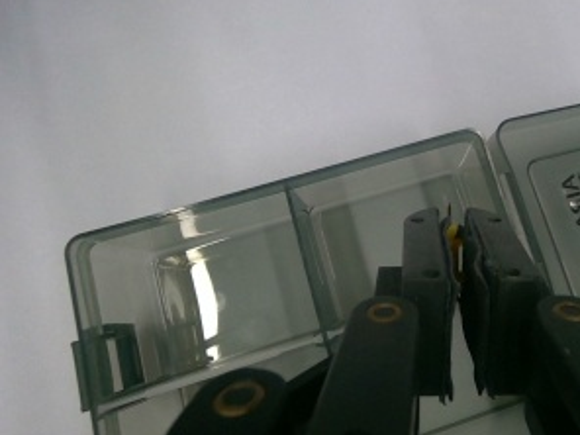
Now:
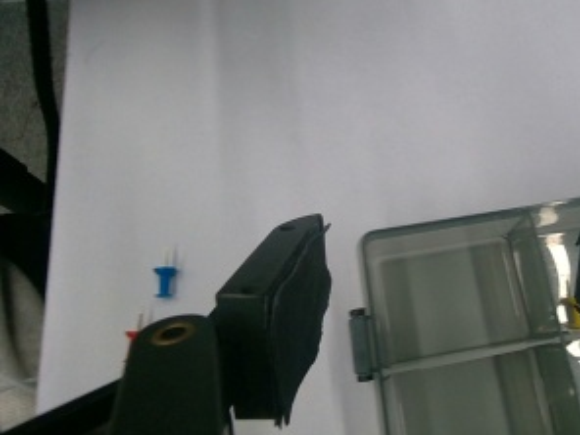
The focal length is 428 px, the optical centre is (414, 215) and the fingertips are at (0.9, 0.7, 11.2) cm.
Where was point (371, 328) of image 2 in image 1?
[97, 352]
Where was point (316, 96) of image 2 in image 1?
[66, 62]
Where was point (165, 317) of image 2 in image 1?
out of view
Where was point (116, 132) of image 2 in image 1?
out of view
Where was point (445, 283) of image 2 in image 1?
[236, 274]
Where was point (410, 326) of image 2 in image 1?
[194, 332]
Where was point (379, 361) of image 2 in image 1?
[94, 396]
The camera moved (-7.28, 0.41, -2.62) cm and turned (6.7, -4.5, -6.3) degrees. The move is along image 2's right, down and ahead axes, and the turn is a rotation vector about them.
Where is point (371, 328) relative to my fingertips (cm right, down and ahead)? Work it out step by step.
Same point in image 1: (97, 352)
Lens distortion: small
Without the rotation = (97, 352) rotated by (-6.7, 4.5, 6.3) degrees = (120, 366)
Disparity in x = 120 - 371 = -251 px
Pixels from centre = 120 - 414 = -294 px
Depth = (focal length * move right - pixels from centre * move ahead) / disparity = (428 * (-7.28) - (-294) * (-2.62)) / (-251) = (-3115.84 - 770.28) / (-251) = -3886.12 / (-251) = 15.5 cm
Right of the camera = (x - centre x) * depth / focal length = (371 - 414) * 15.5 / 428 = -1.6 cm
Down from the camera = (y - centre y) * depth / focal length = (328 - 215) * 15.5 / 428 = 4.1 cm
Offset = (right, down, depth) - fingertips = (-1.6, 4.1, 15.5) - (0.9, 0.7, 11.2) = (-2.5, 3.4, 4.3) cm
Is that point where the fingertips would close? no
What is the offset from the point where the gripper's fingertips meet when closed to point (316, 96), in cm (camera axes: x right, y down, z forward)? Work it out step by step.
Same point in image 1: (66, 62)
Lens distortion: small
Without the rotation = (66, 62) rotated by (-6.7, 4.5, 6.3) degrees = (144, 91)
Disparity in x = 144 - 316 = -172 px
Pixels from centre = 144 - 414 = -270 px
Depth = (focal length * move right - pixels from centre * move ahead) / disparity = (428 * (-7.28) - (-270) * (-2.62)) / (-172) = (-3115.84 - 707.4) / (-172) = -3823.24 / (-172) = 22.2 cm
Right of the camera = (x - centre x) * depth / focal length = (316 - 414) * 22.2 / 428 = -5.1 cm
Down from the camera = (y - centre y) * depth / focal length = (96 - 215) * 22.2 / 428 = -6.2 cm
Offset = (right, down, depth) - fingertips = (-5.1, -6.2, 22.2) - (0.9, 0.7, 11.2) = (-6.0, -6.9, 11.0) cm
Is that point where the fingertips would close? no
